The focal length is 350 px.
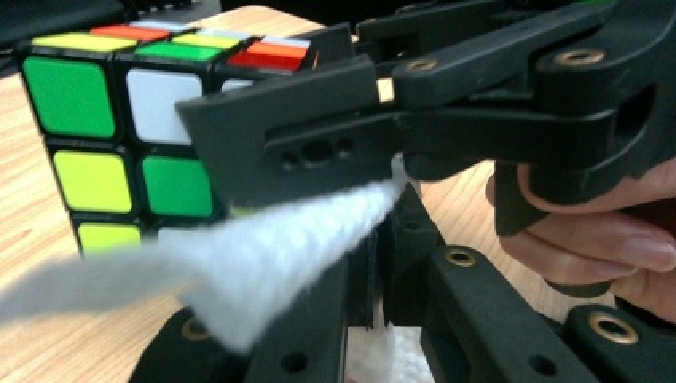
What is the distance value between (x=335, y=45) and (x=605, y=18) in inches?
3.05

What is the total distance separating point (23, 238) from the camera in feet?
0.627

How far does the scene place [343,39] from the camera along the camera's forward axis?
4.68 inches

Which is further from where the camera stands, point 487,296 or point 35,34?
point 35,34

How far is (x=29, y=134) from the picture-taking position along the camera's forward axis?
25.3cm

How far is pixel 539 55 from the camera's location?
2.29 inches

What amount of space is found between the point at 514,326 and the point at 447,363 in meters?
0.020

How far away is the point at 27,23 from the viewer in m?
0.776

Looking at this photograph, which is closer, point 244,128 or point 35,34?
point 244,128

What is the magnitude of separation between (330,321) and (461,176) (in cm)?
22.6

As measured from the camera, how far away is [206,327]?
6.5cm

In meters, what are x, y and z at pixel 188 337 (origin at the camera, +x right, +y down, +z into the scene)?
(-0.027, 0.026, 0.062)

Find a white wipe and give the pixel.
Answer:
[263,256]

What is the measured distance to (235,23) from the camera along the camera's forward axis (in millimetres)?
436

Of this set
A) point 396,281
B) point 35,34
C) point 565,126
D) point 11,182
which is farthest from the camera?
point 35,34

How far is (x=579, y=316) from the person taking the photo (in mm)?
64

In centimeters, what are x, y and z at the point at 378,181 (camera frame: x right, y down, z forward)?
(0.9, -0.2, 7.7)
